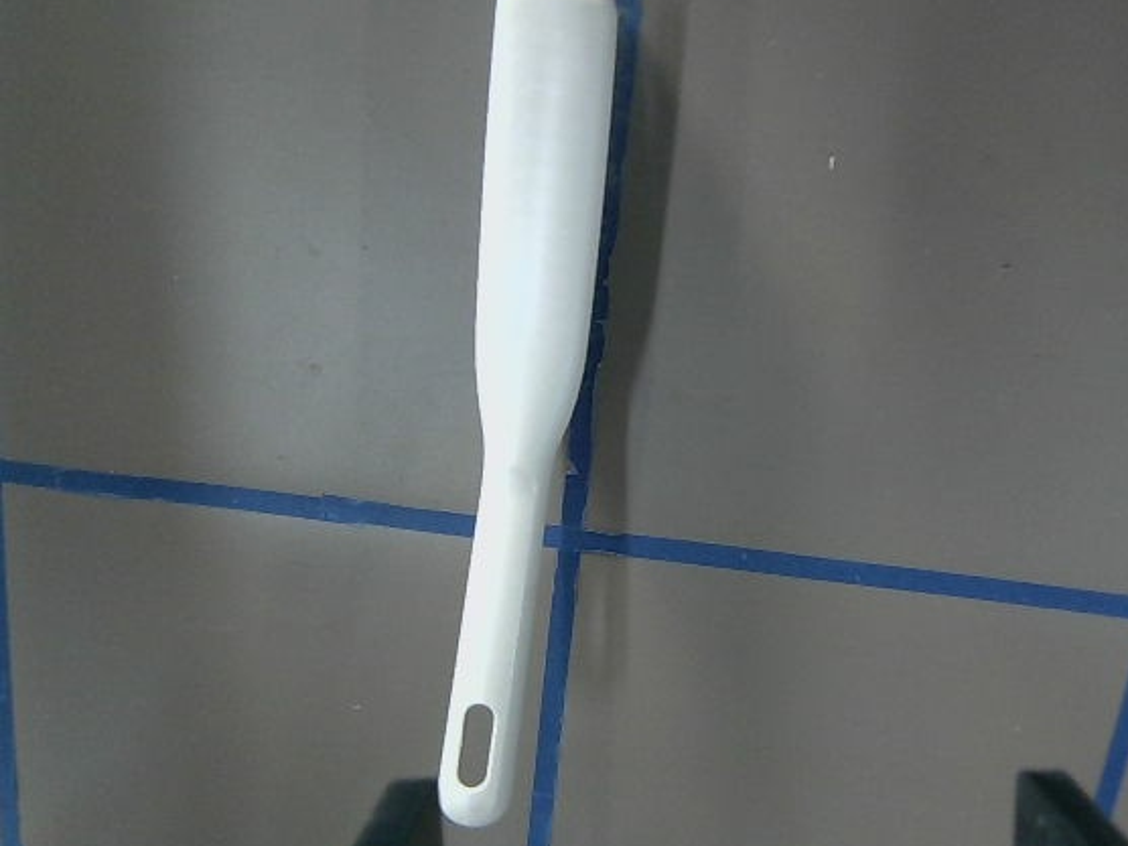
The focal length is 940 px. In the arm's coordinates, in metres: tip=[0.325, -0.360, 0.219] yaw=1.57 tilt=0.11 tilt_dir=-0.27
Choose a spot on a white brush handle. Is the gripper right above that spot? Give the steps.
White brush handle: pixel (556, 23)
Where the gripper would land: (700, 489)
Offset right in the picture ~ -0.042 m
Offset up in the picture ~ 0.162 m
Picture right, in the arm's axes = (cos(yaw), sin(yaw)) = (cos(1.57), sin(1.57)) = (0.001, 1.000)
Picture up, in the arm's axes = (-sin(yaw), cos(yaw)) = (-1.000, 0.001)
Move = offset right * picture right + offset up * picture up = -0.042 * (0.001, 1.000) + 0.162 * (-1.000, 0.001) = (-0.162, -0.042) m
Target = tip + move = (0.325, -0.360) + (-0.162, -0.042) = (0.163, -0.402) m
Distance to move = sqrt((-0.162)**2 + (-0.042)**2) = 0.167 m
Lined up (within 0.02 m)? 0.167 >= 0.02, so no
